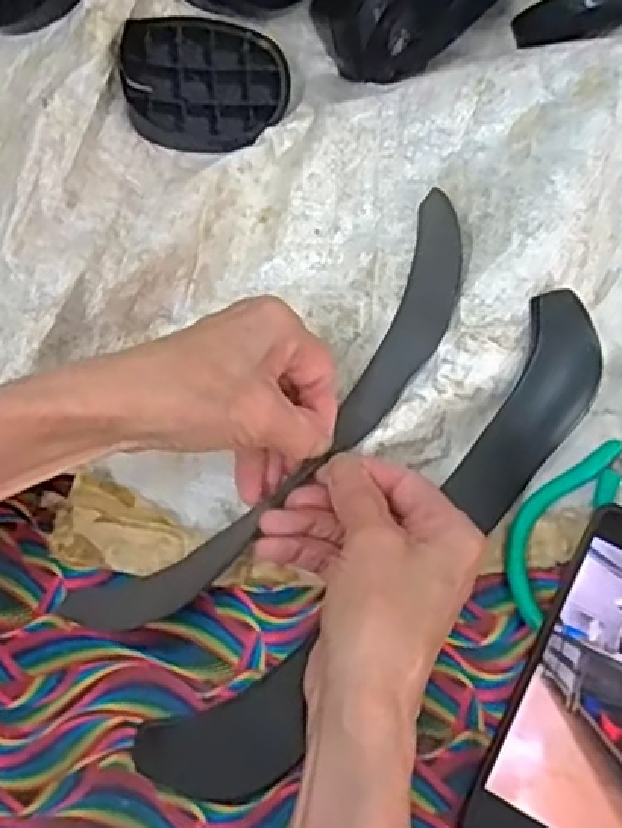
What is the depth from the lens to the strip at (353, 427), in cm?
43.4
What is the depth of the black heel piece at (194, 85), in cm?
54.2
